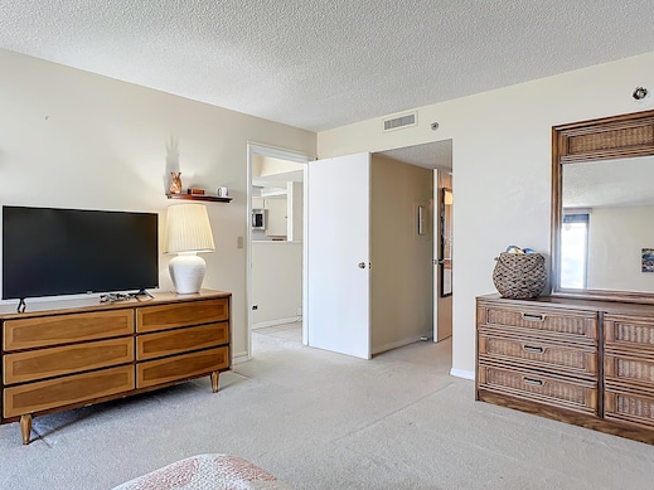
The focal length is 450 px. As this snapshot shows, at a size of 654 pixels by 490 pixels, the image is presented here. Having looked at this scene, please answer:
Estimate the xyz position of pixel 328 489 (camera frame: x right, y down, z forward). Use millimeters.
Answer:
(4, 1114, 2035)

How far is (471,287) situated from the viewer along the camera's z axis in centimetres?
377

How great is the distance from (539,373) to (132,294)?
2.87 m

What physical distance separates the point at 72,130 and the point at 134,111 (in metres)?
0.50

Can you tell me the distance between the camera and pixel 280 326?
6053 mm

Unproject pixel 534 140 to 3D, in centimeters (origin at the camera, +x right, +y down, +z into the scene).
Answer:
(157, -79, 343)

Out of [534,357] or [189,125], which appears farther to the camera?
[189,125]

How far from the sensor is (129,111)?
3409 millimetres

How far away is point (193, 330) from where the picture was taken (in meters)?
3.21

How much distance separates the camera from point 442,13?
2410 mm

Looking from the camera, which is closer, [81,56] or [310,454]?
[310,454]

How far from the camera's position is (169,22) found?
8.08ft

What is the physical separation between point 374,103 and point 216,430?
114 inches

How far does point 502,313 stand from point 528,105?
161 centimetres

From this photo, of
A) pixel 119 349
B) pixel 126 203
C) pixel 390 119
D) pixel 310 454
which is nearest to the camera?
pixel 310 454

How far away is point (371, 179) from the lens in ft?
14.6

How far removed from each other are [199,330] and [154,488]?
7.14 ft

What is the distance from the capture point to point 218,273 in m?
4.03

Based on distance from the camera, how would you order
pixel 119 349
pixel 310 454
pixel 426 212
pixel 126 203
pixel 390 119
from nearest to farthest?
pixel 310 454, pixel 119 349, pixel 126 203, pixel 390 119, pixel 426 212

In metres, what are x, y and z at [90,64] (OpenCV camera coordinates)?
(-1.64, -1.24, 3.05)

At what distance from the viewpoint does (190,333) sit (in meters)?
3.20

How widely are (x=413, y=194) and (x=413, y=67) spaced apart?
7.09ft
